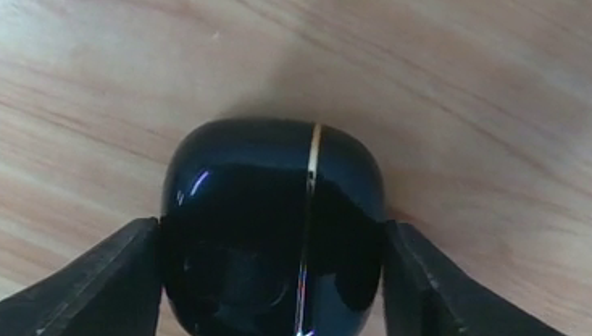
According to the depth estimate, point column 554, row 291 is 6.2 in from the camera.
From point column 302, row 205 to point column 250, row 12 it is 1.5 in.
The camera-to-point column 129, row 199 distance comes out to 6.1 in.
